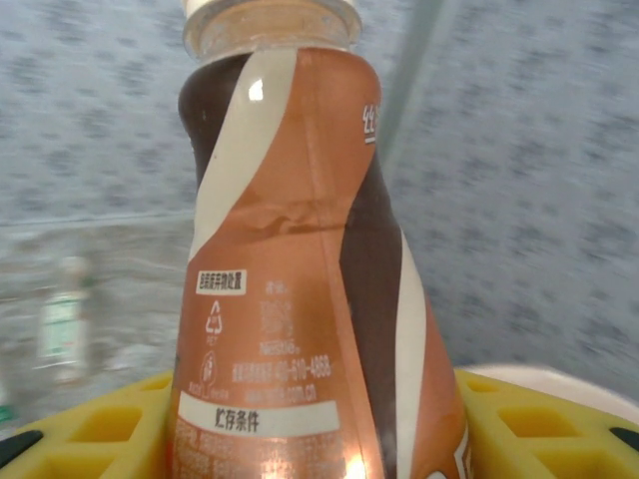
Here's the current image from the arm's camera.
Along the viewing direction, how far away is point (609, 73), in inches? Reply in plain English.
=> Roughly 12.4 inches.
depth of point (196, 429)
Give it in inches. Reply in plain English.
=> 2.4 inches.
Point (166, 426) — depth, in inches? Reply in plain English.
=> 2.6 inches, roughly.
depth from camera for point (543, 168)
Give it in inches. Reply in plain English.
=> Maybe 15.1 inches.
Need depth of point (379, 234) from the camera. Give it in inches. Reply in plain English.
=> That's 2.7 inches.
